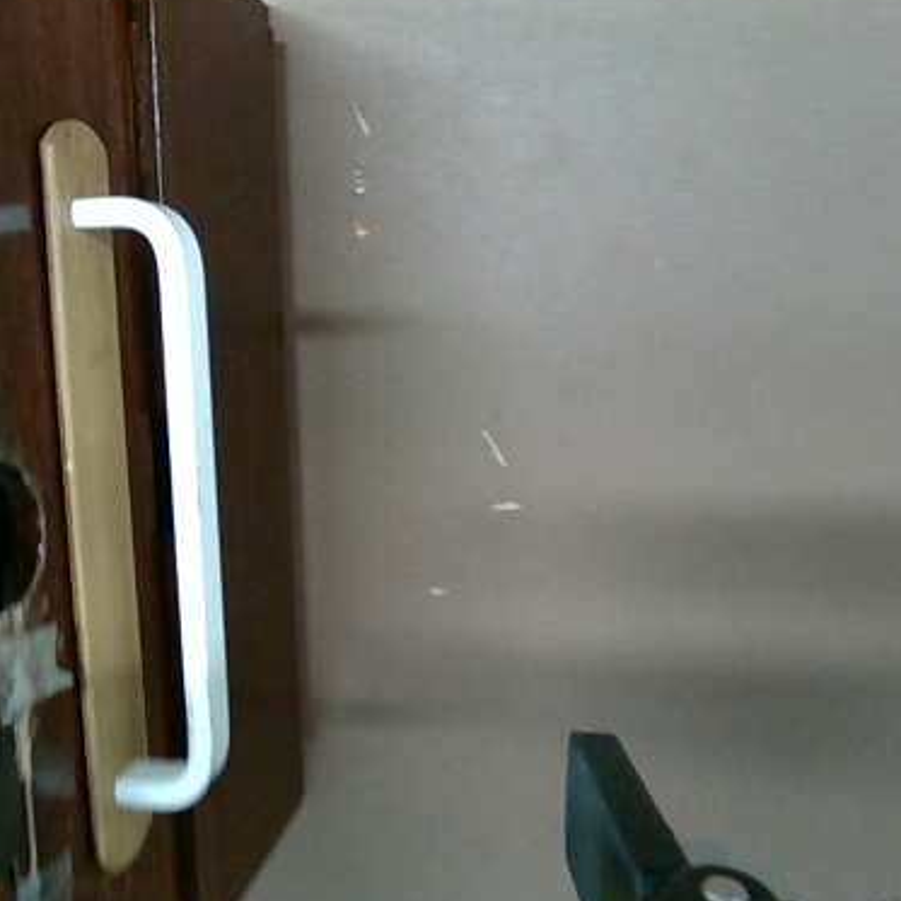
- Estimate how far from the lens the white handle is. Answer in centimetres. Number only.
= 25.3
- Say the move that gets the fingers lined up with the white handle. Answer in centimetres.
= 4.3 to the left, then 5.0 down
